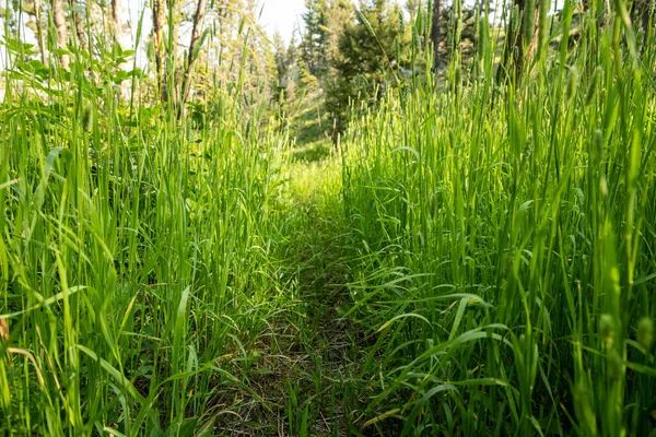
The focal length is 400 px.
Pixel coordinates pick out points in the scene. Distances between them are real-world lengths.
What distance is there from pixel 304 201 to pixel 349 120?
1589 millimetres

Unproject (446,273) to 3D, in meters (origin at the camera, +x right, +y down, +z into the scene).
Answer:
(0.34, 0.16, 1.12)

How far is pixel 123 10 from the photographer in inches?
50.3

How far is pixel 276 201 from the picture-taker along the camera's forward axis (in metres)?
2.54

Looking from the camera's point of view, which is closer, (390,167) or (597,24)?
(597,24)

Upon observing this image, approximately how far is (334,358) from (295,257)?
0.91 metres

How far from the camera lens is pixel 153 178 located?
1.20m

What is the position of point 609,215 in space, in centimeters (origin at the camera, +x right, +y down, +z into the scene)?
(35, 0, 50)

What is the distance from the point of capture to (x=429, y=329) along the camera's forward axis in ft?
3.39

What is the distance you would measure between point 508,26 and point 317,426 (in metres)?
1.28

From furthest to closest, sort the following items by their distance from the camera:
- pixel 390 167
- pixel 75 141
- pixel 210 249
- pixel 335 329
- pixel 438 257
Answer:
1. pixel 390 167
2. pixel 335 329
3. pixel 210 249
4. pixel 438 257
5. pixel 75 141

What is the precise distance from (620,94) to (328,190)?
114 inches

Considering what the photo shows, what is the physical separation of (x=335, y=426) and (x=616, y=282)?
708 millimetres

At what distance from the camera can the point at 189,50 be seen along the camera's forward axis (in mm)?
1718

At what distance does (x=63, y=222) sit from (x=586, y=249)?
3.84ft

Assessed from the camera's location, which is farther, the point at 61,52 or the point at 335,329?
the point at 335,329

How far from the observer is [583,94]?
3.08ft

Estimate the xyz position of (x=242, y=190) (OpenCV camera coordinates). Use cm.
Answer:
(-33, -11, 152)

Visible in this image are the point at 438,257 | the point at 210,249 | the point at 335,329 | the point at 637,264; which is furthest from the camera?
the point at 335,329

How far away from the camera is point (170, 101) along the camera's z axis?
1.05 metres

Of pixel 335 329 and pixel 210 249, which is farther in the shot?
pixel 335 329

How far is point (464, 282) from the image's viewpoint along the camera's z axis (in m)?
0.99

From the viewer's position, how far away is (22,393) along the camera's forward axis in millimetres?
641
